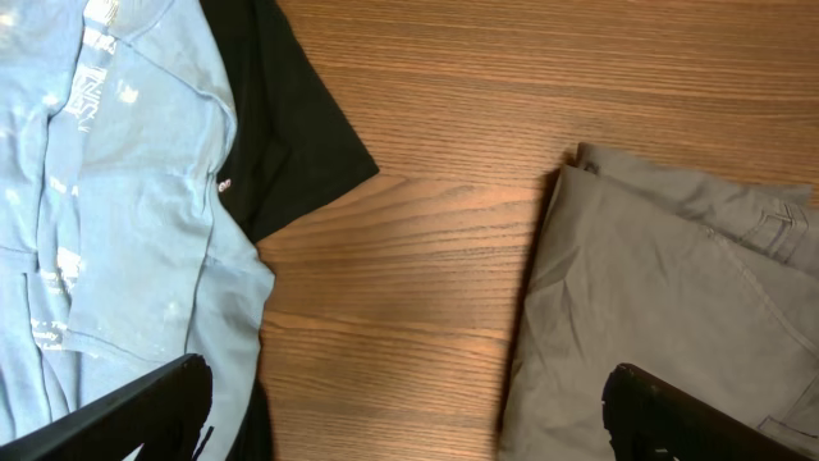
Operator: Sideways, where's the cloth @ column 675, row 286 compared to the fingertips?
Robot: 0.209 m to the right
Operator: What forward distance along the gripper's axis separates the fingertips from the cloth @ column 675, row 286?
Robot: 0.204 m
